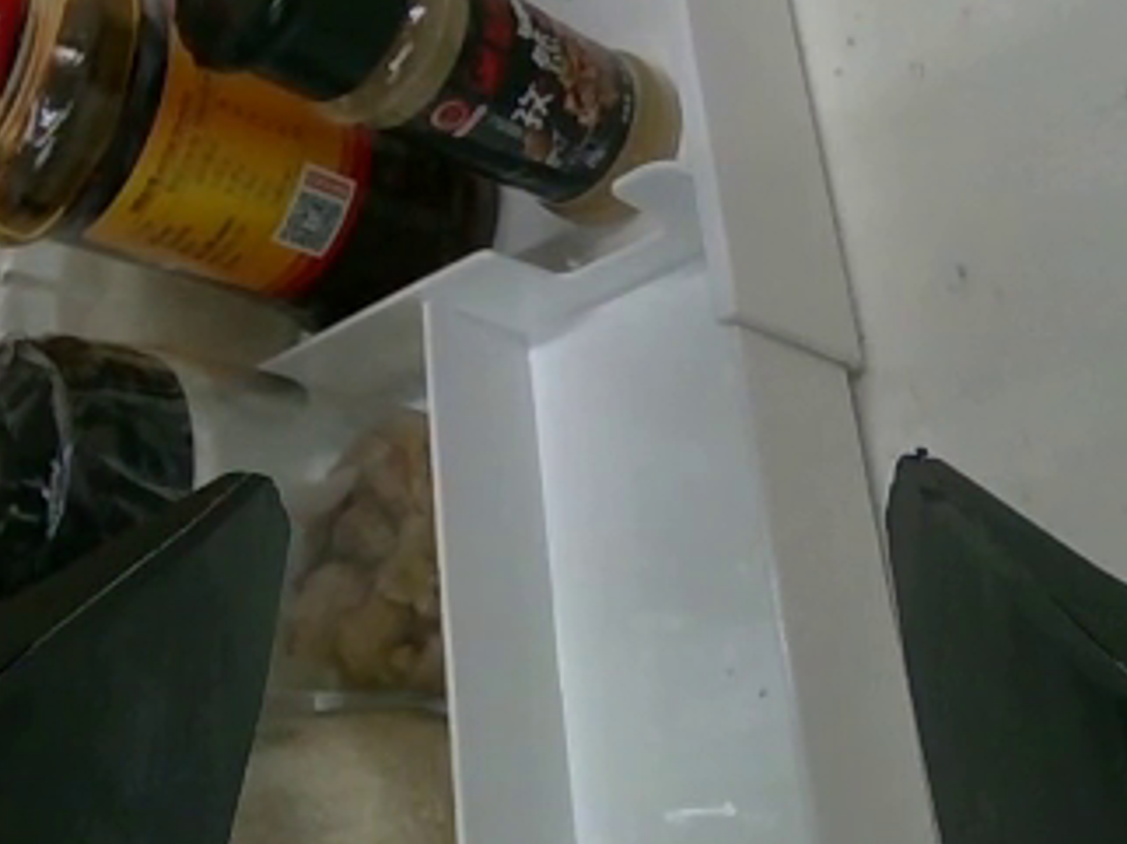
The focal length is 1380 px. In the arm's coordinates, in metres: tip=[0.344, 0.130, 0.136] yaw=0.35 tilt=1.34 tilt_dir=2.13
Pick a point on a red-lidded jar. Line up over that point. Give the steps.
Red-lidded jar: at (12, 92)
Spot straight below the gripper: (1051, 625)
Offset right in the picture ≈ -0.127 m
Offset up in the picture ≈ 0.094 m
Picture right, in the arm's axes = (cos(yaw), sin(yaw)) = (cos(0.35), sin(0.35)) = (0.939, 0.343)
Picture up, in the arm's axes = (-sin(yaw), cos(yaw)) = (-0.343, 0.939)
Move = offset right × picture right + offset up × picture up = -0.127 × (0.939, 0.343) + 0.094 × (-0.343, 0.939) = (-0.151, 0.045) m
Goal = tip + move = (0.344, 0.130) + (-0.151, 0.045) = (0.193, 0.175) m
Distance to move = √((-0.151)² + 0.045²) = 0.158 m
Lined up before the move (within 0.02 m)? 0.158 ≥ 0.02, so no
